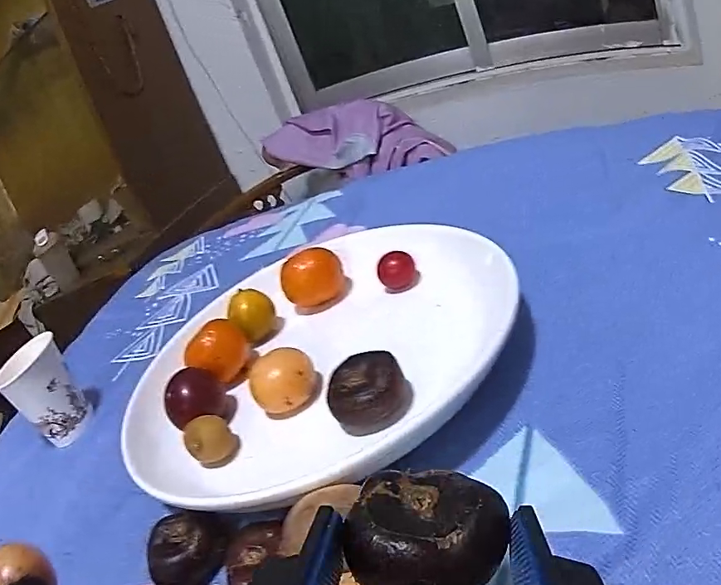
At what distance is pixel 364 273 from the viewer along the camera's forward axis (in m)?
0.393

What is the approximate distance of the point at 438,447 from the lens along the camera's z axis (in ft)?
0.763

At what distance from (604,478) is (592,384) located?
0.193ft

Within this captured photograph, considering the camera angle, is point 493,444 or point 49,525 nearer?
point 493,444

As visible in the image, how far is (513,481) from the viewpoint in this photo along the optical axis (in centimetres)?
19.9

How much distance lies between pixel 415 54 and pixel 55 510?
1.449 meters

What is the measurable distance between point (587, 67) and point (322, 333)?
1193 millimetres

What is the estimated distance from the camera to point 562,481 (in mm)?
189

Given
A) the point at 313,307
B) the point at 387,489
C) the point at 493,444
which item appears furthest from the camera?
the point at 313,307

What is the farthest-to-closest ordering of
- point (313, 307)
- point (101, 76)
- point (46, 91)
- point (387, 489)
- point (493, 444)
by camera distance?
point (46, 91) > point (101, 76) > point (313, 307) > point (493, 444) > point (387, 489)

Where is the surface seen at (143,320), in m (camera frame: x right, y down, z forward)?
(-0.254, 0.023, 0.560)

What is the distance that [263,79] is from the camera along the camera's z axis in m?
1.409

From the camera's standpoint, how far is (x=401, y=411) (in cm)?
24.9

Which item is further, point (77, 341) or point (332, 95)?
point (332, 95)

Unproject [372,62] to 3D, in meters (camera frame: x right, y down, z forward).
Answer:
(0.016, -0.712, 1.461)

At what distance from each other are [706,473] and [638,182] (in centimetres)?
30.0

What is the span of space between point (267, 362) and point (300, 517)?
0.124 meters

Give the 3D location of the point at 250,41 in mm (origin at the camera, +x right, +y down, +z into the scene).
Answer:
(-339, -752, 1361)

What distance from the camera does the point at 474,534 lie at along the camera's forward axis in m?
0.104

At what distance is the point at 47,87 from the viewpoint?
1204mm

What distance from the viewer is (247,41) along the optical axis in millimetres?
1354

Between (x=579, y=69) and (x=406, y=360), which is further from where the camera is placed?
(x=579, y=69)

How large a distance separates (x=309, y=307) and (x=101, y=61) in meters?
1.134
